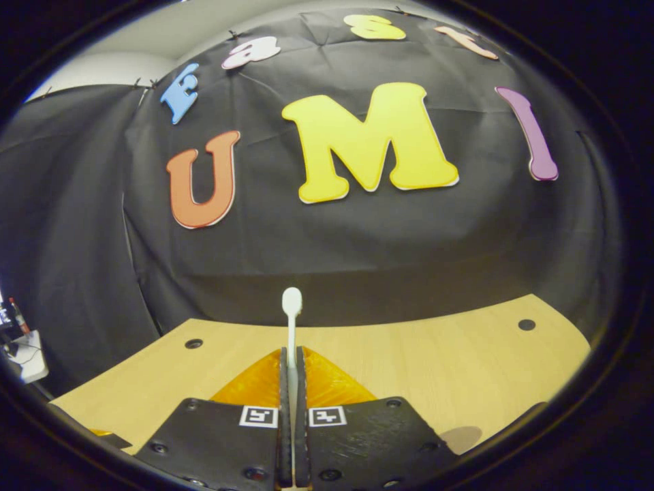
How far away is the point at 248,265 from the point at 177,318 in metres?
0.457

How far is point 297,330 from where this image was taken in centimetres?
54.7

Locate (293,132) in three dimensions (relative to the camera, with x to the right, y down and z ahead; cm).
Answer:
(-7.0, -31.5, 46.5)

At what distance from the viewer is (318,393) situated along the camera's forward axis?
82 mm

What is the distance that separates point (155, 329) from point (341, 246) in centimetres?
83.7

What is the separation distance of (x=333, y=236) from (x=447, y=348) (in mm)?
389

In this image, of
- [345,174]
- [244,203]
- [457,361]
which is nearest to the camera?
[457,361]

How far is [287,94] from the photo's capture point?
440mm

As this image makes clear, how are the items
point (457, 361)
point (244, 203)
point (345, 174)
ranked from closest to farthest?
point (457, 361) → point (345, 174) → point (244, 203)

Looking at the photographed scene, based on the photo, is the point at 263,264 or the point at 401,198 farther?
the point at 263,264

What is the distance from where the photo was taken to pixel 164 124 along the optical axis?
544 mm

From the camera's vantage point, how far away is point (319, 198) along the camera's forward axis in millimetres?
483

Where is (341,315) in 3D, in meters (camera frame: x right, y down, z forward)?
(0.042, 0.201, 0.530)

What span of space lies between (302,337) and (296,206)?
37.2cm

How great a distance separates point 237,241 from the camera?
54.4cm

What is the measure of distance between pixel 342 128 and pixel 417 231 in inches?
12.09

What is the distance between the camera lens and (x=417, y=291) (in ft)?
1.556

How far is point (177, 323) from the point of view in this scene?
25.50 inches

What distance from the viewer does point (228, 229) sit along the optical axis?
546 millimetres

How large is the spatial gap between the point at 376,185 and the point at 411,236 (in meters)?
0.143

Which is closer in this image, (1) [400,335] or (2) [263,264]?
(1) [400,335]

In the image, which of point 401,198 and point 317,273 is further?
point 317,273

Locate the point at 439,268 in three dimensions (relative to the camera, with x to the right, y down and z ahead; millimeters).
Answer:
(257, 56, 446)
